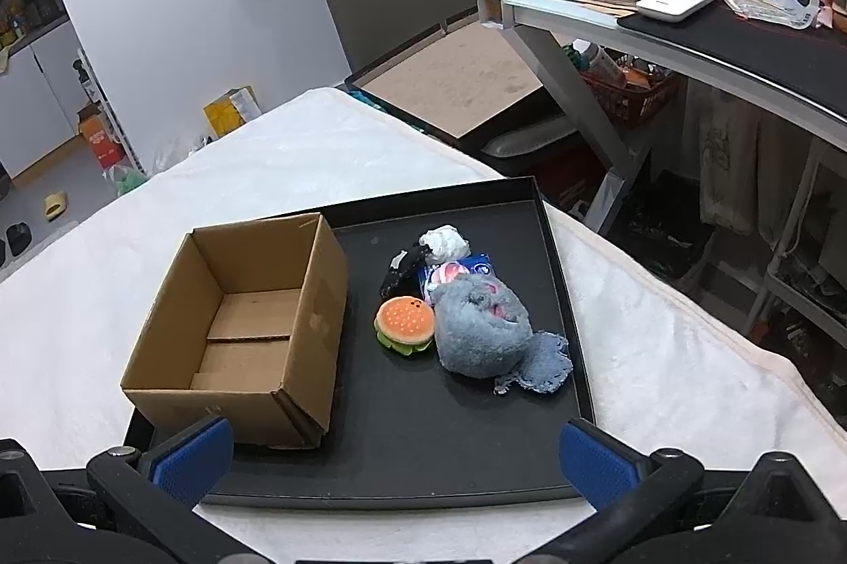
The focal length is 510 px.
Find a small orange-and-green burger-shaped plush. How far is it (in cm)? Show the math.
Pixel: (405, 320)
Edges: (404, 296), (404, 354)
Apparent span = 354 - 296 = 58 px
Real span: about 5.2 cm
Distance from the camera = focal length * real span / apparent span = 510 * 5.2 / 58 = 45.7 cm
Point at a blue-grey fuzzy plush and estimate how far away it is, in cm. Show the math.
Pixel: (481, 324)
Edges: (480, 275), (485, 378)
Apparent span = sqrt((485 - 480)^2 + (378 - 275)^2) = 103 px
Real span: about 8.1 cm
Distance from the camera = focal length * real span / apparent span = 510 * 8.1 / 103 = 40.1 cm
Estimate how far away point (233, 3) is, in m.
1.44
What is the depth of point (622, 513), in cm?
7.3
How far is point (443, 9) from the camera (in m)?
0.95
